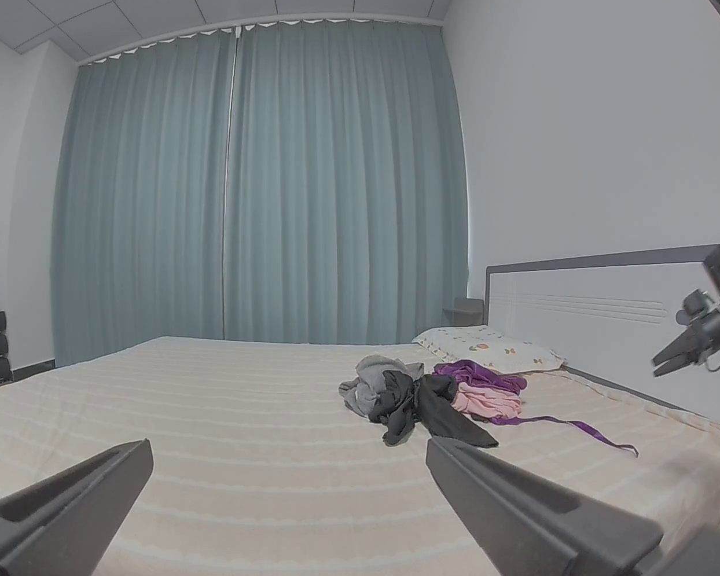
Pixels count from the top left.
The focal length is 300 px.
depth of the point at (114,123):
1.74 meters
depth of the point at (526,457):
0.54 meters
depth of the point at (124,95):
1.75 meters
